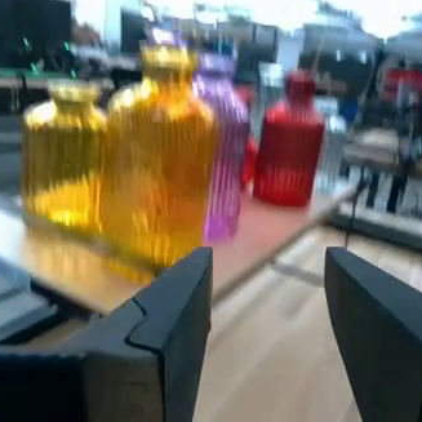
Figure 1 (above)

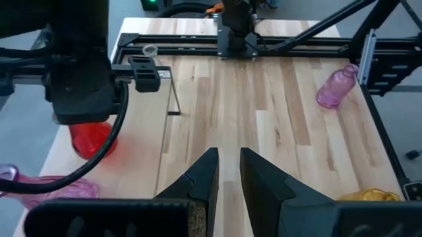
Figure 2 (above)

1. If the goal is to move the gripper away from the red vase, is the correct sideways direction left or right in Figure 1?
left
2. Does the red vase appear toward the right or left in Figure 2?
left
